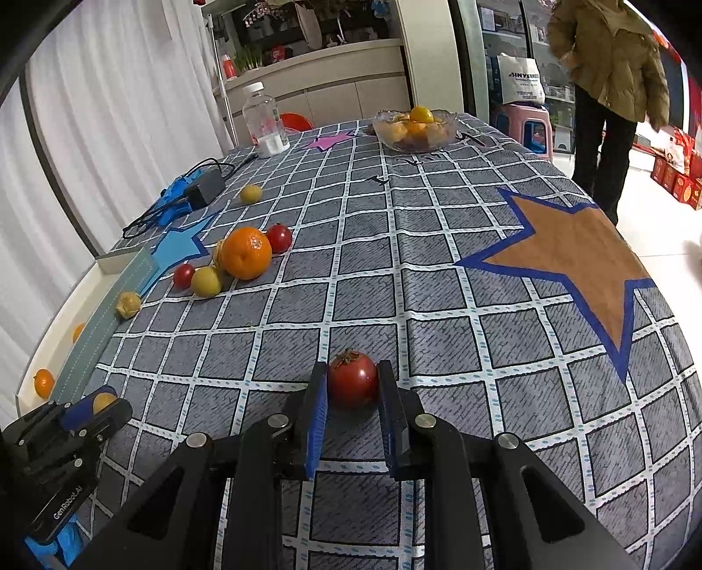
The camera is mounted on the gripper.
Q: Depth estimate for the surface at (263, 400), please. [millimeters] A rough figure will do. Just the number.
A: 129
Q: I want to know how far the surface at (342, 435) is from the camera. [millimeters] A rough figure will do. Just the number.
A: 111
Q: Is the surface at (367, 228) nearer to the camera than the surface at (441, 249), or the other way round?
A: surface at (441, 249)
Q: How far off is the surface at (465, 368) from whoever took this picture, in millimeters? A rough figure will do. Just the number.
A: 121
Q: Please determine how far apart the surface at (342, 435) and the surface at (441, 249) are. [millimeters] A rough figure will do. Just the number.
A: 134
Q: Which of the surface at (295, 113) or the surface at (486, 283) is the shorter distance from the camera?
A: surface at (486, 283)
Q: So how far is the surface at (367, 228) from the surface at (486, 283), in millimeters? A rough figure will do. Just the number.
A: 104
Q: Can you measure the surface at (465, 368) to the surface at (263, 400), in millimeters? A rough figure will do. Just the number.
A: 103
